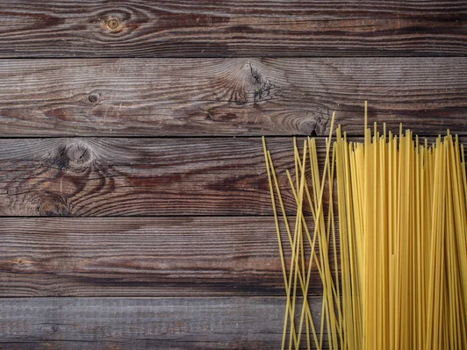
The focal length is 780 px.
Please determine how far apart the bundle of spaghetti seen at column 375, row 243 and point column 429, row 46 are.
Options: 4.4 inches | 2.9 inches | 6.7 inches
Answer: 6.7 inches
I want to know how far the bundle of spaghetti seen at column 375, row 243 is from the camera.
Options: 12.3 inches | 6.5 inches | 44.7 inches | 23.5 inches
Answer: 23.5 inches
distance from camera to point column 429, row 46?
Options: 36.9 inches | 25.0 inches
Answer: 25.0 inches
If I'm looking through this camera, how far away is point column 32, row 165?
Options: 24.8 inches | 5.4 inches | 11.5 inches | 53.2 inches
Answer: 24.8 inches
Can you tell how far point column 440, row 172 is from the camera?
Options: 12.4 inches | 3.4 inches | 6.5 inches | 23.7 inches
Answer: 23.7 inches
